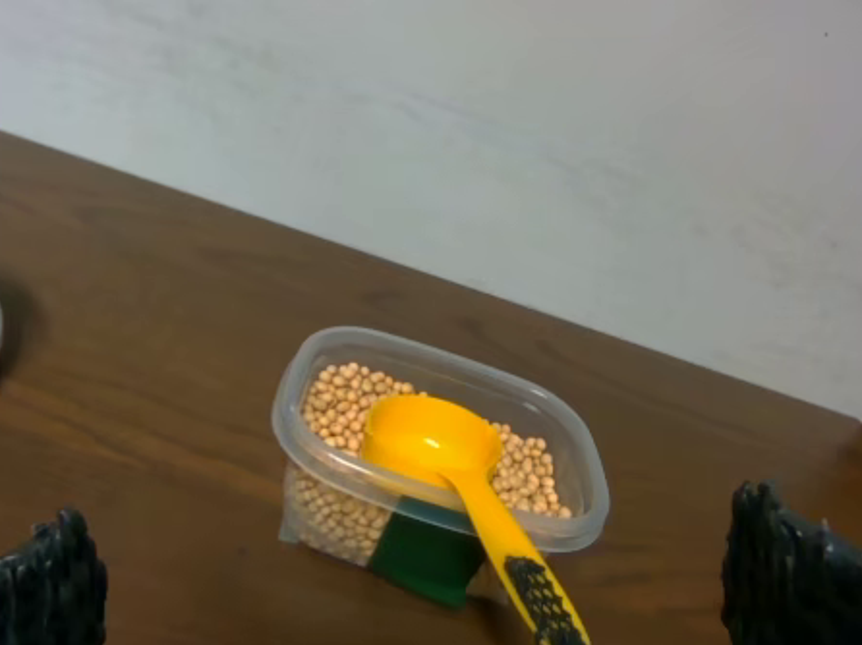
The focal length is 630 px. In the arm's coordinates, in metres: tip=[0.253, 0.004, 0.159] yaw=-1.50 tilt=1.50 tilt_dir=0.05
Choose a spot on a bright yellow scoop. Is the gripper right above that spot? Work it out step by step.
Bright yellow scoop: pixel (431, 441)
Going straight down, the gripper lands: below the image
Error right in the image ≈ 0.050 m
Error up in the image ≈ 0.178 m
Image right, in the arm's axes = (cos(yaw), sin(yaw)) = (cos(-1.50), sin(-1.50)) = (0.071, -0.997)
Image up, in the arm's axes = (-sin(yaw), cos(yaw)) = (0.997, 0.071)
Move = error right · image right + error up · image up = 0.050 · (0.071, -0.997) + 0.178 · (0.997, 0.071) = (0.181, -0.037) m
Goal = tip + move = (0.253, 0.004) + (0.181, -0.037) = (0.434, -0.033) m
Distance to move = √(0.181² + (-0.037)²) = 0.185 m
Lined up (within 0.02 m)? 0.185 ≥ 0.02, so no
